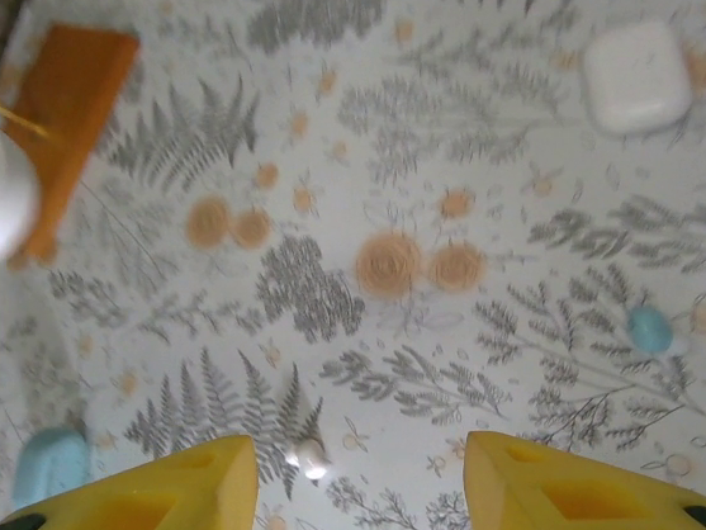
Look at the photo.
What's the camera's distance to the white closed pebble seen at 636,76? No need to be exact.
0.25 meters.
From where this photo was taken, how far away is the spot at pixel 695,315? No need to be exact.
0.23 meters.
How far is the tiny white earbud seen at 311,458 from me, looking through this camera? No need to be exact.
0.27 meters.
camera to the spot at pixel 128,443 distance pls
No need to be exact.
0.35 meters.
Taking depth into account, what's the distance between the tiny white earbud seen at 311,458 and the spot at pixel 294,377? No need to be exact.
0.05 meters.
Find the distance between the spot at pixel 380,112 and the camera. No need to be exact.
0.33 meters.
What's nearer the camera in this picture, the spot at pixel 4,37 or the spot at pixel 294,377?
The spot at pixel 294,377.
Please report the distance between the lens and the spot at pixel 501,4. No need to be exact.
0.31 meters.
